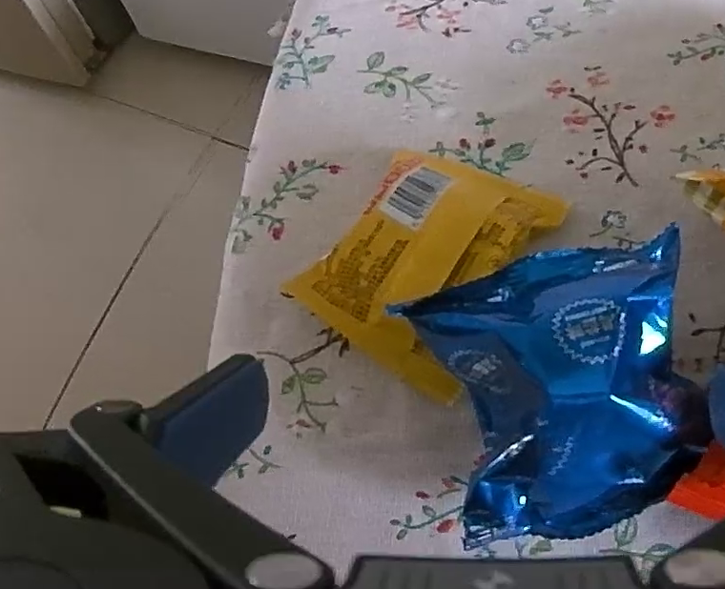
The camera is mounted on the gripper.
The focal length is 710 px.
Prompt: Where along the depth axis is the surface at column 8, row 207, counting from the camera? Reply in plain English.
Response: Somewhere near 688 millimetres.

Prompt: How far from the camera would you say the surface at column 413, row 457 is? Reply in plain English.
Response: 220 millimetres, roughly.

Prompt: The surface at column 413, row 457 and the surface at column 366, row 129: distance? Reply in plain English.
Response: About 132 millimetres apart.

